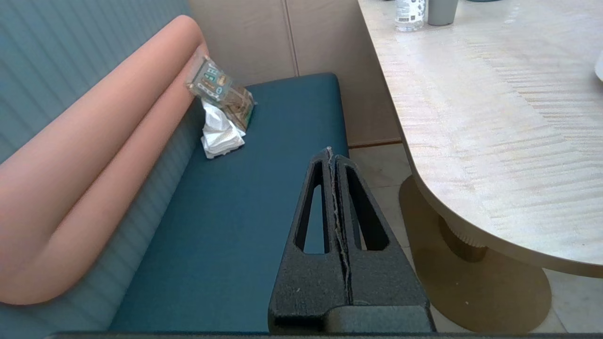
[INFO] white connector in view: No
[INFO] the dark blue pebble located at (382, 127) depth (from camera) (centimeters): Can't see any dark blue pebble
[INFO] pixel (506, 62) z distance from camera (centimeters): 55.1
[INFO] pixel of the blue bench seat: (226, 221)
